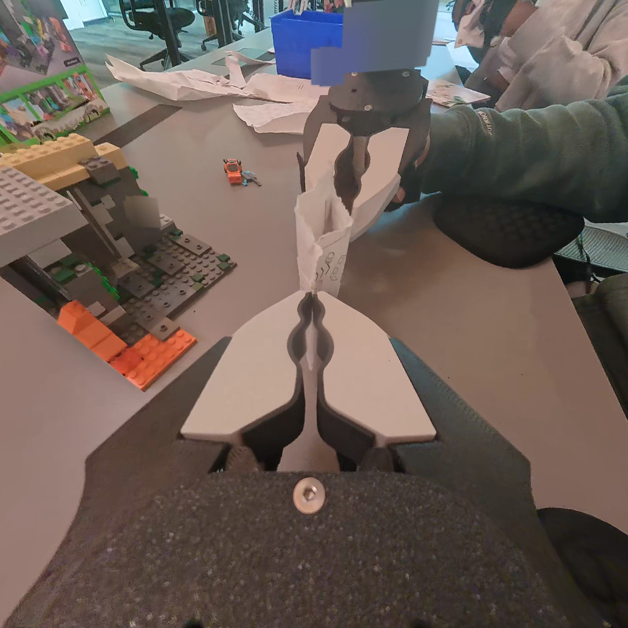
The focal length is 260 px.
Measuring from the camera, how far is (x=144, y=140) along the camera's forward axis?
0.398m

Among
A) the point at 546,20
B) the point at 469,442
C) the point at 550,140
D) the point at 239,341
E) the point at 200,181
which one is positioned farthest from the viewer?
the point at 546,20

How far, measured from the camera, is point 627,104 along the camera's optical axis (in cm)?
24.3

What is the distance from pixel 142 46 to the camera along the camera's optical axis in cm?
331.6

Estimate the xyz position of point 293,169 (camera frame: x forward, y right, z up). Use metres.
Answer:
(0.371, -0.029, 0.203)

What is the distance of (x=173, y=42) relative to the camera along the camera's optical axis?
2.361 m

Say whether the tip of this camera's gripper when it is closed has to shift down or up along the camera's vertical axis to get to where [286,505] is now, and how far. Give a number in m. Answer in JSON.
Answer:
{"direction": "down", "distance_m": 0.044}

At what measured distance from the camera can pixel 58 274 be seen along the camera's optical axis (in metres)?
0.139

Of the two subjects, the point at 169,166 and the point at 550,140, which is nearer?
the point at 550,140

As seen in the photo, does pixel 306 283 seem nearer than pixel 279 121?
Yes

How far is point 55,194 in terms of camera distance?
0.140 metres

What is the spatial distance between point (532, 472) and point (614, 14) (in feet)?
3.121

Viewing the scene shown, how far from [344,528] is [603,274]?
485 millimetres

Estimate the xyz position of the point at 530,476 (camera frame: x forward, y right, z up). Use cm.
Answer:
(15.6, 12.8, -9.6)

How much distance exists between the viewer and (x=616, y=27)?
1.760ft

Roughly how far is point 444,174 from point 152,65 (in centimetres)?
414.9

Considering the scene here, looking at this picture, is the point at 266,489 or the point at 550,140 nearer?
the point at 266,489

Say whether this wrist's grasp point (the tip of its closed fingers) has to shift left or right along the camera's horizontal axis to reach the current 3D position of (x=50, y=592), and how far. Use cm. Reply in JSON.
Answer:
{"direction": "left", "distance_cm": 3.9}

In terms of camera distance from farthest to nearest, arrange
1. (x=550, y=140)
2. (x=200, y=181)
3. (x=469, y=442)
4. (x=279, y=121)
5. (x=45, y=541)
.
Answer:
(x=279, y=121) > (x=200, y=181) > (x=550, y=140) > (x=45, y=541) > (x=469, y=442)

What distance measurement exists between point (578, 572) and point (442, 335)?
0.142 meters

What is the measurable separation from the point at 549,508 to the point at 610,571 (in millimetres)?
28

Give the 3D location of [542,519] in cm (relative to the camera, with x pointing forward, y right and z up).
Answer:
(14.0, 12.1, -10.9)

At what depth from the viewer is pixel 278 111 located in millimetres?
482

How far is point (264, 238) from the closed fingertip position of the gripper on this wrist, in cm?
16.1

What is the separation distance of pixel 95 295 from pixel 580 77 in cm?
88.7

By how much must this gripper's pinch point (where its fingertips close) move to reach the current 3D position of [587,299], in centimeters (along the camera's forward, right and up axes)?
(10.5, 25.9, 0.5)

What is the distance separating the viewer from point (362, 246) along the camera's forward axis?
28.1 centimetres
